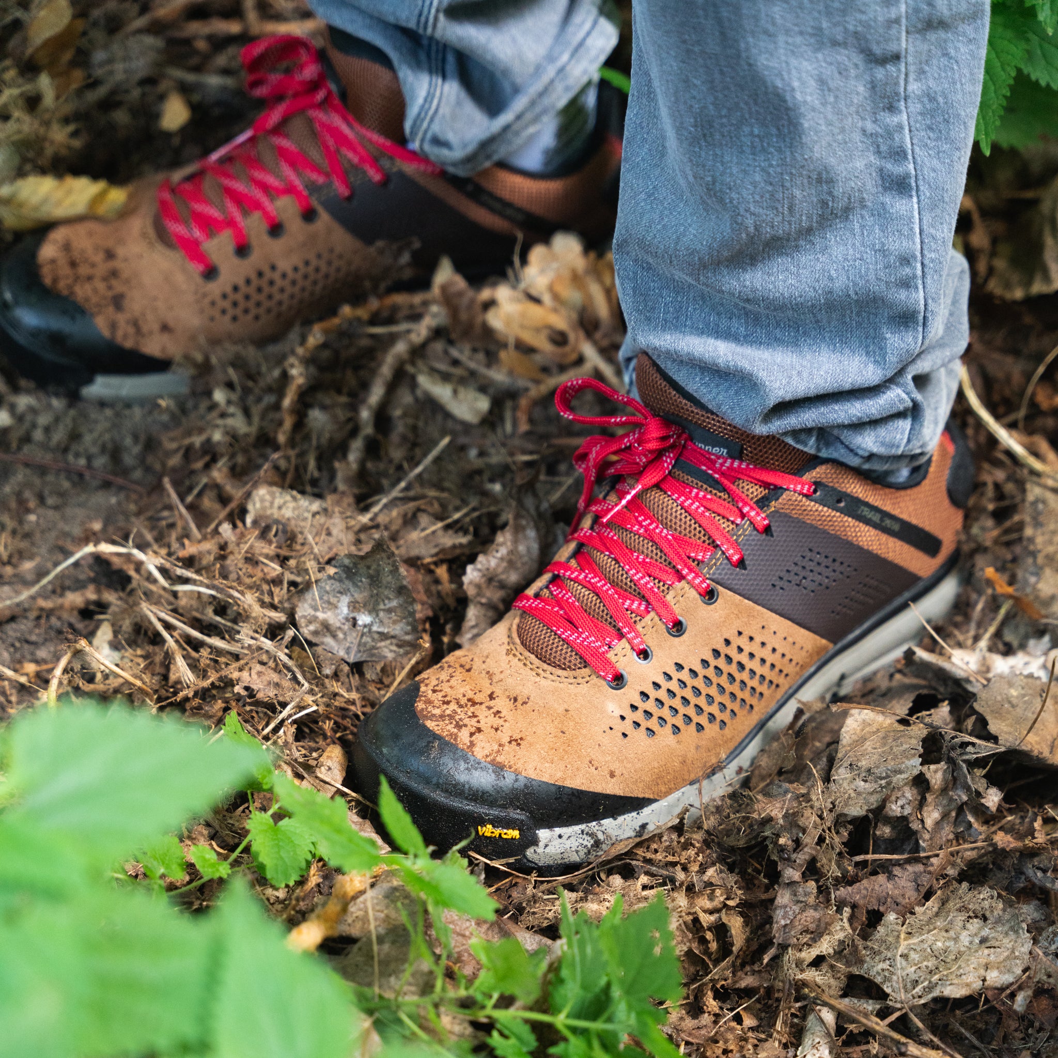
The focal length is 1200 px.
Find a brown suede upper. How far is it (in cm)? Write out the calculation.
Pixel: (712, 649)
Opposite edges: (483, 759), (945, 488)
Span in the image = √((945 − 483)² + (759 − 488)²) = 536 px
Physical span ≈ 20.3 cm
Depth = focal length × physical span / span in the image = 1200 × 20.3 / 536 = 45.4 cm
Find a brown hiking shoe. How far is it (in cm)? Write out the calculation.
Pixel: (668, 635)
Opposite edges: (414, 812), (955, 432)
Span in the image = √((955 − 414)² + (812 − 432)²) = 661 px
Physical span ≈ 25.4 cm
Depth = focal length × physical span / span in the image = 1200 × 25.4 / 661 = 46.1 cm
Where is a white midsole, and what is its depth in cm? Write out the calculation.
Pixel: (736, 767)
Opposite edges: (540, 866), (959, 586)
Span in the image = √((959 − 540)² + (866 − 586)²) = 504 px
Physical span ≈ 19.8 cm
Depth = focal length × physical span / span in the image = 1200 × 19.8 / 504 = 47.1 cm
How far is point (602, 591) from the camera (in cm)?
46.0
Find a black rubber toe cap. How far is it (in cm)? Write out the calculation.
Pixel: (466, 786)
Opposite edges: (356, 746), (637, 809)
Span in the image = √((637 − 356)² + (809 − 746)²) = 288 px
Physical span ≈ 10.3 cm
Depth = focal length × physical span / span in the image = 1200 × 10.3 / 288 = 42.9 cm
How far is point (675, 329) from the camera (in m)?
0.437
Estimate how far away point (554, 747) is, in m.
0.434
